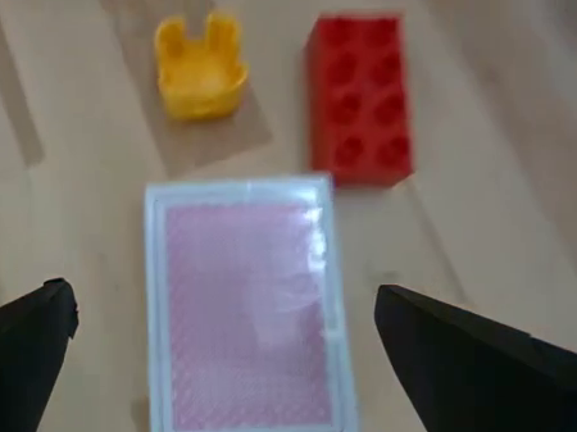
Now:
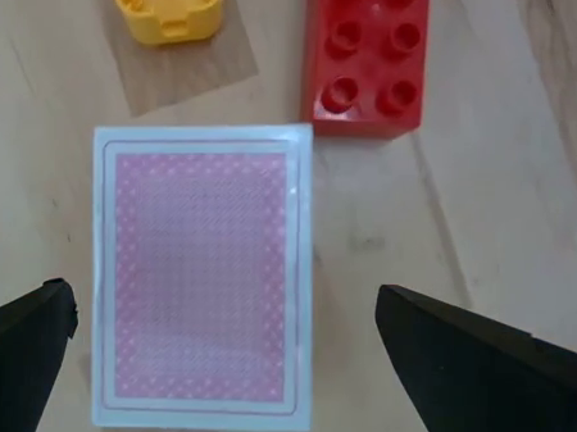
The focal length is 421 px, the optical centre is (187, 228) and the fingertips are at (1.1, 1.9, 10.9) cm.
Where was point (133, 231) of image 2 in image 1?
[183, 272]
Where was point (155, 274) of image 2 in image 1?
[204, 310]
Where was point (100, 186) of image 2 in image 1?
[152, 234]
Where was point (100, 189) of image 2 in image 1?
[152, 237]
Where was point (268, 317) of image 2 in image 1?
[310, 343]
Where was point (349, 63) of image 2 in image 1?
[354, 126]
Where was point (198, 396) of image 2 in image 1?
[251, 424]
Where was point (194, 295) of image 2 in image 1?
[241, 328]
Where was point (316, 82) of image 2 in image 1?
[327, 143]
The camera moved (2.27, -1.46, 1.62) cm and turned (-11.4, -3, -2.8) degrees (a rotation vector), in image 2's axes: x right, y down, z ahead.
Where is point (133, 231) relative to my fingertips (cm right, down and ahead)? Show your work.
Match in image 1: (183, 272)
Lens distortion: small
With the camera's turn undone = (183, 272) rotated by (11.4, 3, 2.8) degrees = (205, 188)
Disparity in x = 205 - 133 = 72 px
Pixels from centre = 205 - 187 = 18 px
Depth = (focal length * move right - pixels from centre * move ahead) / disparity = (421 * 2.27 - 18 * 1.62) / 72 = (955.67 - 29.16) / 72 = 926.51 / 72 = 12.9 cm
Right of the camera = (x - centre x) * depth / focal length = (133 - 187) * 12.9 / 421 = -1.7 cm
Down from the camera = (y - centre y) * depth / focal length = (231 - 228) * 12.9 / 421 = 0.1 cm
From the fingertips = (right, down, depth) - fingertips = (-1.7, 0.1, 12.9) - (1.1, 1.9, 10.9) = (-2.8, -1.8, 2.0) cm
Would the fingertips close on that exact spot? no
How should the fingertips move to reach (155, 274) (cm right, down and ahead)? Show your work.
Match in image 1: (204, 310)
Lens distortion: small
With the camera's turn undone = (204, 310) rotated by (11.4, 3, 2.8) degrees = (224, 227)
Disparity in x = 224 - 155 = 69 px
Pixels from centre = 224 - 187 = 37 px
Depth = (focal length * move right - pixels from centre * move ahead) / disparity = (421 * 2.27 - 37 * 1.62) / 69 = (955.67 - 59.94) / 69 = 895.73 / 69 = 13.0 cm
Right of the camera = (x - centre x) * depth / focal length = (155 - 187) * 13.0 / 421 = -1.0 cm
Down from the camera = (y - centre y) * depth / focal length = (274 - 228) * 13.0 / 421 = 1.4 cm
From the fingertips = (right, down, depth) - fingertips = (-1.0, 1.4, 13.0) - (1.1, 1.9, 10.9) = (-2.1, -0.5, 2.1) cm
Would the fingertips close on that exact spot? no
